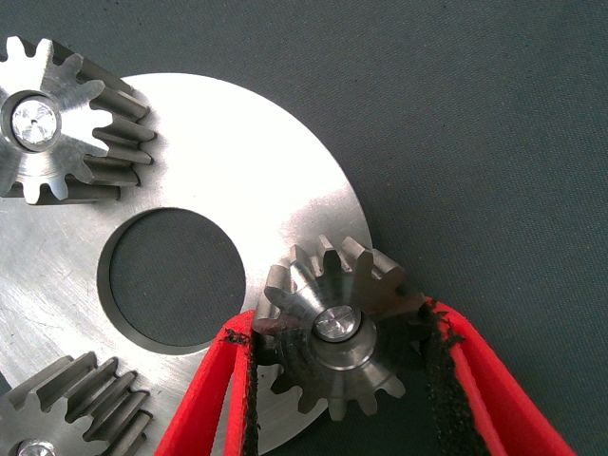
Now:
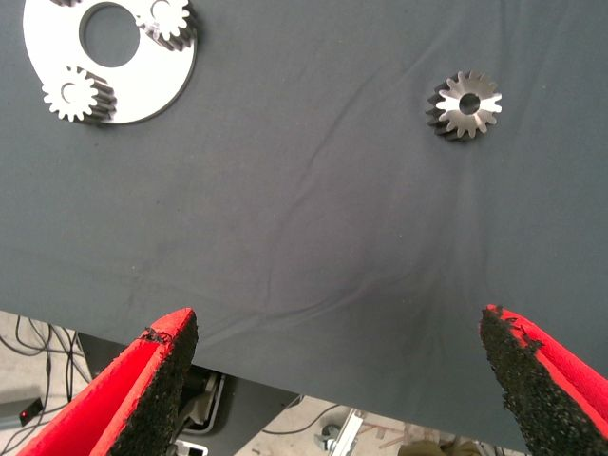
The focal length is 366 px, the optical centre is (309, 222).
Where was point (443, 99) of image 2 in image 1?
out of view
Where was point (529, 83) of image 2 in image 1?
out of view
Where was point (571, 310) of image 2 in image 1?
out of view
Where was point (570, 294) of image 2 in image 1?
out of view
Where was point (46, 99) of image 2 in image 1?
out of view
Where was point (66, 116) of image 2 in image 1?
out of view
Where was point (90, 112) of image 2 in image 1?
out of view
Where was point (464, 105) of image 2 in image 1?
out of view
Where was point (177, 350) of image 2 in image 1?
on the gripper
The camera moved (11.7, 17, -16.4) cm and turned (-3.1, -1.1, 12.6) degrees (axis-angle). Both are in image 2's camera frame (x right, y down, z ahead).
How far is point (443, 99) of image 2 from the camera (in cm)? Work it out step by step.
In image 1: out of view, so can't triangulate
Estimated depth ≈ 29.2 cm
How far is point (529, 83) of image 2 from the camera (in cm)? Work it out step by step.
In image 1: out of view, so can't triangulate
Estimated depth ≈ 30.5 cm
